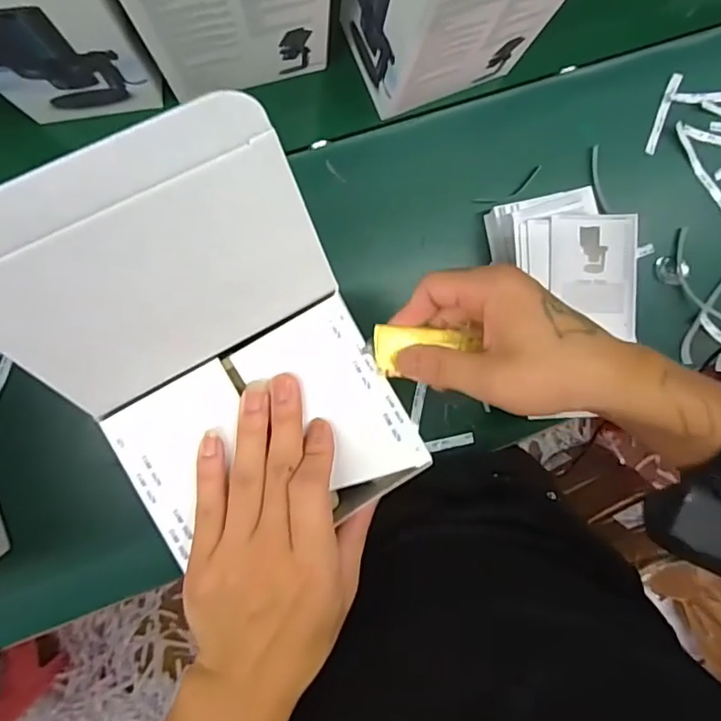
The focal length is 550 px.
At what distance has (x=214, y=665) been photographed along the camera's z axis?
0.303m

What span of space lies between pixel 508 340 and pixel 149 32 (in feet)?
1.136

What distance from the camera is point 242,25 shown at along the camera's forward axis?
0.404 m

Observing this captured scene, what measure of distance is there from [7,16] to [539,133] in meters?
0.471

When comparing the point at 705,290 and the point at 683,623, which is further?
the point at 683,623

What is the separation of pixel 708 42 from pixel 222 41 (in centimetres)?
51.7

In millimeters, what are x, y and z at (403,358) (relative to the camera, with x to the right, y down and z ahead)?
(25, -3, 310)

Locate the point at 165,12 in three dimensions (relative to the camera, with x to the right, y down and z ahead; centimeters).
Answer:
(-13.8, -24.8, 36.9)

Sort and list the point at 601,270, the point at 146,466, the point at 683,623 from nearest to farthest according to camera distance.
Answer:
the point at 146,466
the point at 601,270
the point at 683,623

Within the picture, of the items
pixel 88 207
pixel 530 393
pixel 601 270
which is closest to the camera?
pixel 88 207

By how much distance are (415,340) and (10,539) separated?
0.446 m

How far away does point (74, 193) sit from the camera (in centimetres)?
20.0

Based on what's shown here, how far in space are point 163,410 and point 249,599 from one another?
106 millimetres

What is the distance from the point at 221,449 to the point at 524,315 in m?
0.176

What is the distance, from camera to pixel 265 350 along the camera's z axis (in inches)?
12.35

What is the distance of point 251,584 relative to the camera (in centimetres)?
28.6

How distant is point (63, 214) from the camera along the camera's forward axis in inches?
8.07

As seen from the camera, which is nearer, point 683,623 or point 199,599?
point 199,599

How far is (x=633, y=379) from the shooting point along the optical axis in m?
0.267

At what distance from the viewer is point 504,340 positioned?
278 mm

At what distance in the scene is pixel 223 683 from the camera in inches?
11.88

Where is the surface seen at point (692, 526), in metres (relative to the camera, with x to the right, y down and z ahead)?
(0.178, 0.087, 0.299)

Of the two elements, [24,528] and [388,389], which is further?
[24,528]
